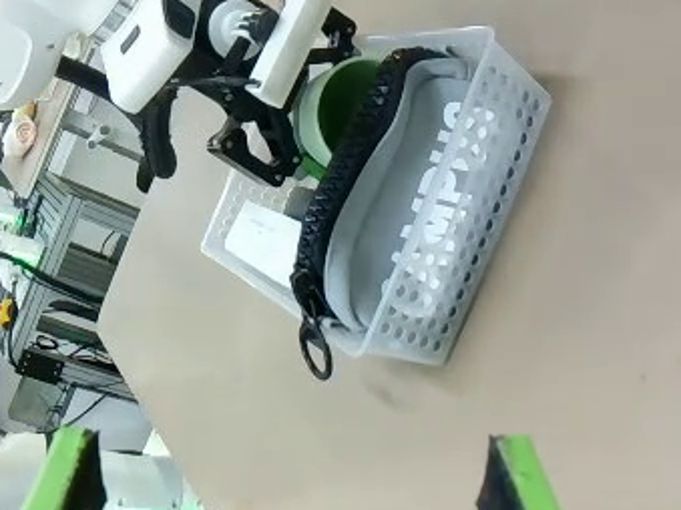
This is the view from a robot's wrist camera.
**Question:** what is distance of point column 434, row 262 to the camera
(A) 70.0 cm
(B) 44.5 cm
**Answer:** (B)

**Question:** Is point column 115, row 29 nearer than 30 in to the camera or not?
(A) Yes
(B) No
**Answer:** (A)

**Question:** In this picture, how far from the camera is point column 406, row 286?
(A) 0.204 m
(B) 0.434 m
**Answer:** (B)

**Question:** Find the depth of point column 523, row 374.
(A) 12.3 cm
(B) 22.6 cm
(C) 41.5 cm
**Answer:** (C)

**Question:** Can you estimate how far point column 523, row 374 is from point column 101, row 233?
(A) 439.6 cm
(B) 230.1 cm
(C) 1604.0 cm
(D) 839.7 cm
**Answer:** (B)

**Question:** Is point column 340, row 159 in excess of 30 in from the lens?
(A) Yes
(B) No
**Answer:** (B)

